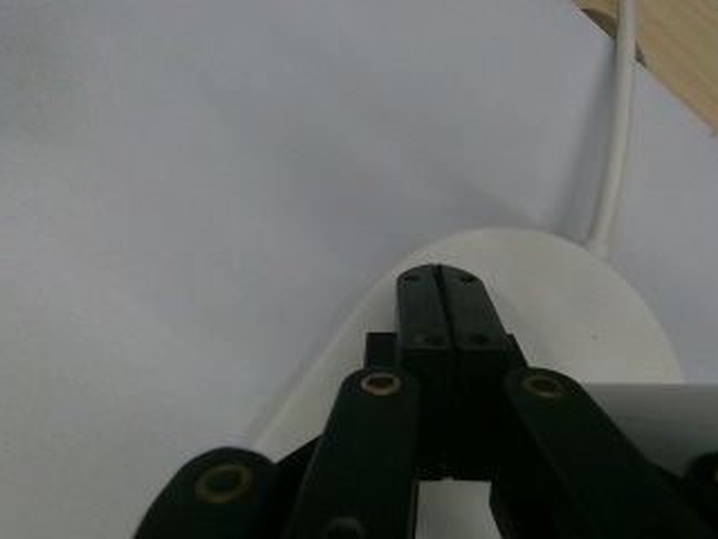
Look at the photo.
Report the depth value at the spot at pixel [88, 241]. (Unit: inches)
5.2 in
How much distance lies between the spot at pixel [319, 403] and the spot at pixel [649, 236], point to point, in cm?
14.0 cm
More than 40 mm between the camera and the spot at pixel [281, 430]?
yes
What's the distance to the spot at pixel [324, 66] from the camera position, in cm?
15.7 cm
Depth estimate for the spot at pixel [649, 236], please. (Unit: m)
0.170 m
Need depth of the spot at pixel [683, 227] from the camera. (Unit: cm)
17.4 cm
